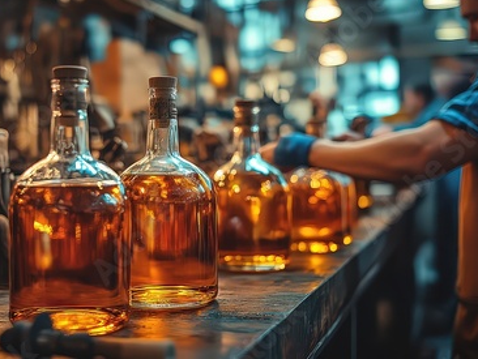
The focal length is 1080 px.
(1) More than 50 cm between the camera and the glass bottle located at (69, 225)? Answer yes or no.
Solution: yes
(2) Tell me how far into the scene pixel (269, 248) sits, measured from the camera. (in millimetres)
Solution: ~1445 mm
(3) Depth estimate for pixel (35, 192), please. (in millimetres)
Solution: ~1055 mm
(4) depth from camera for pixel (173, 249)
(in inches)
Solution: ~46.3 in
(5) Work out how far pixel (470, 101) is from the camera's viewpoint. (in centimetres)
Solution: ~150.0 cm
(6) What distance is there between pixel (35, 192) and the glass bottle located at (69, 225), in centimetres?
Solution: ~4.7 cm
